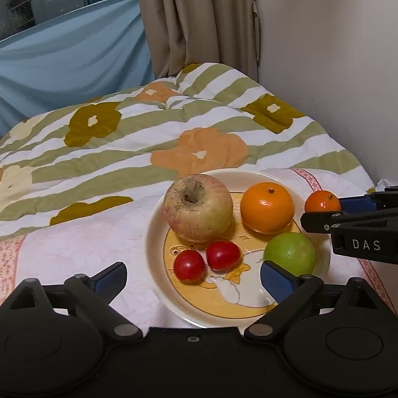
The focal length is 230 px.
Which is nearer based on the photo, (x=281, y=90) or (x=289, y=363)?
(x=289, y=363)

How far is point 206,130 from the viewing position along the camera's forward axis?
0.717 m

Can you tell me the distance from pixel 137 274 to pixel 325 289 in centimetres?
20.2

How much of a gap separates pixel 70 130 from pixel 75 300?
0.914 meters

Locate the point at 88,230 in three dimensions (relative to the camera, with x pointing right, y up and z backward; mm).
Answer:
(-151, -42, -282)

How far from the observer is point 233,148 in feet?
2.141

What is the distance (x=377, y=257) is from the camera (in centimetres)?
10.2

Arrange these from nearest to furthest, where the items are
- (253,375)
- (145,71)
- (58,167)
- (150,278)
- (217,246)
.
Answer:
1. (253,375)
2. (150,278)
3. (217,246)
4. (58,167)
5. (145,71)

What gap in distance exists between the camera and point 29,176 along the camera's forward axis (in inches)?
24.88

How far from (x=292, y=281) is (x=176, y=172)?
0.536 metres

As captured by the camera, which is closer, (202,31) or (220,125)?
(220,125)

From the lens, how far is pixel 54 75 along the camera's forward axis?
100.6 cm

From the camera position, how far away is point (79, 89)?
3.725ft

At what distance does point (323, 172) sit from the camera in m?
0.325

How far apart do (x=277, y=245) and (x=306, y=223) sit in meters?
0.034

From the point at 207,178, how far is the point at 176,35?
1.010m

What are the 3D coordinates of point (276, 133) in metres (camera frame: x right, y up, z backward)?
(0.255, 0.216, -0.701)

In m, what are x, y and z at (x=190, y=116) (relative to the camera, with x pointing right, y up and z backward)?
(-0.029, 0.283, -0.753)

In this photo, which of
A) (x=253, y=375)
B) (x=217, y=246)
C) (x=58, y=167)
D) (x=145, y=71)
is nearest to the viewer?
(x=253, y=375)

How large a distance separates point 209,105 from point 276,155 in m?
0.316

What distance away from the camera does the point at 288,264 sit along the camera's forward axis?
0.190m

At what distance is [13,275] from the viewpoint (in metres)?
0.233

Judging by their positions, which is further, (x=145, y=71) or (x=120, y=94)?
(x=145, y=71)
